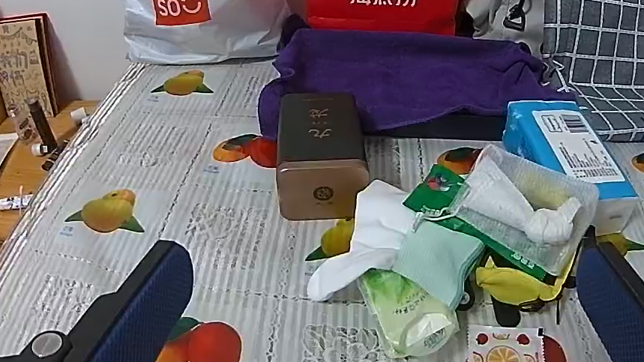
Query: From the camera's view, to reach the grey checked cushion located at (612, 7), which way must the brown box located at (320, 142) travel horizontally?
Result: right
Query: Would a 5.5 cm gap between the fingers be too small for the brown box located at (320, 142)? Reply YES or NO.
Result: YES.
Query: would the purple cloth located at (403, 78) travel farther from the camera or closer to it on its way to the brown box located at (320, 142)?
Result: closer
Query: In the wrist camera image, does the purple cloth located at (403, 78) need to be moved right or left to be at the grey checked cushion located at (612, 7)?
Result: right
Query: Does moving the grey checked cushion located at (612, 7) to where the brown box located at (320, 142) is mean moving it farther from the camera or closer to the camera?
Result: closer
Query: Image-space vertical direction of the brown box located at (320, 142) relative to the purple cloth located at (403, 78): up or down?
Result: down
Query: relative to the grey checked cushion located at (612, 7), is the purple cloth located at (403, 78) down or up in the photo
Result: down
